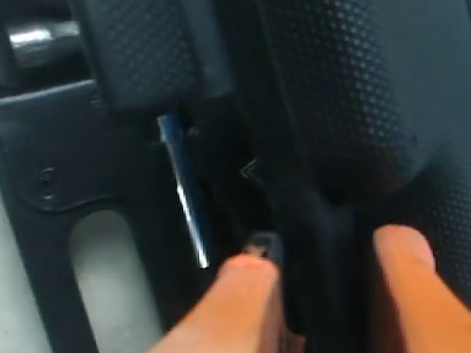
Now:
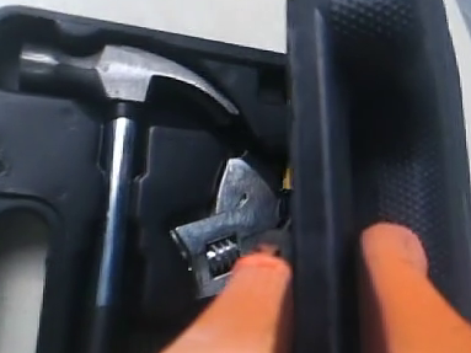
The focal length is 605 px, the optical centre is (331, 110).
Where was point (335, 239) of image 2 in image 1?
moved
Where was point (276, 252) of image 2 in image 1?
on the gripper
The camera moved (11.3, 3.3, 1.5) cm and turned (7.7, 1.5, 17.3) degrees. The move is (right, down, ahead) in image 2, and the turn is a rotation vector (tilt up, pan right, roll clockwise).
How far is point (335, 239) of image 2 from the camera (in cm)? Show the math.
In image 1: it moved, so can't triangulate
Estimated depth ≈ 11.0 cm
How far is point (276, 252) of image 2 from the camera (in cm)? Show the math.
In image 1: it moves with the camera, so can't triangulate
Estimated depth ≈ 10.4 cm
